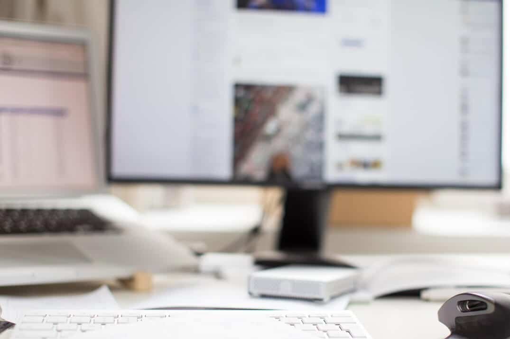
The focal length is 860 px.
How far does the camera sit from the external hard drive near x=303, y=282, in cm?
103.5 centimeters

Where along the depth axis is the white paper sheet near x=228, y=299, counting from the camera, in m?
1.033 meters

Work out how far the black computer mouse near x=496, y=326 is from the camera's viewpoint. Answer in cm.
84.6 centimeters

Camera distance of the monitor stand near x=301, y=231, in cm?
136.6 centimeters

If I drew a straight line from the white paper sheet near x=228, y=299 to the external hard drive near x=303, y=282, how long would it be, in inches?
3.6 inches

